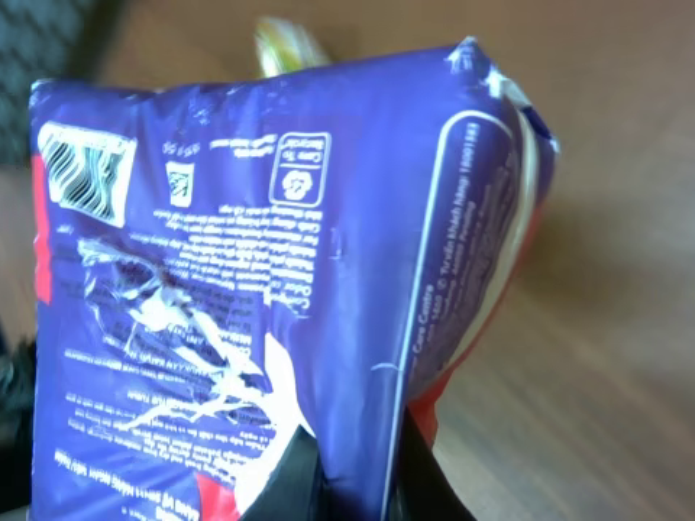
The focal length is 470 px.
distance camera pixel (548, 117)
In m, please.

It's roughly 0.228 metres from the lens.

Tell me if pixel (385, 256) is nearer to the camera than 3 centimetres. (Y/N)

N

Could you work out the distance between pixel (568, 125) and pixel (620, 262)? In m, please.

The distance is about 0.070 metres.

